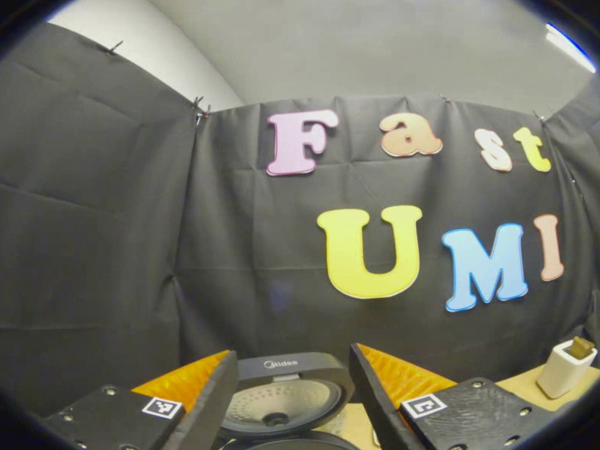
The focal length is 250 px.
ok so point (431, 139) and point (381, 276), which one is further away from the camera in this shot
Answer: The more distant is point (431, 139).
Not the pixel distance, the real one: how far is point (157, 349) from point (402, 88)?
Answer: It's about 3.355 m.
Work out how far point (182, 260) is from point (381, 276).
Answer: roughly 0.722 m
Find the depth of point (266, 272).
Answer: 0.788 m, roughly.
Quick check: how far is point (431, 139) from point (266, 272)?
Answer: Straight line: 0.871 m.
Between point (157, 349) and point (182, 260), which is at greater depth?
Answer: The farther one is point (182, 260).
From where the camera sits, does point (394, 56) lie nearer than point (402, 88)?
Answer: yes
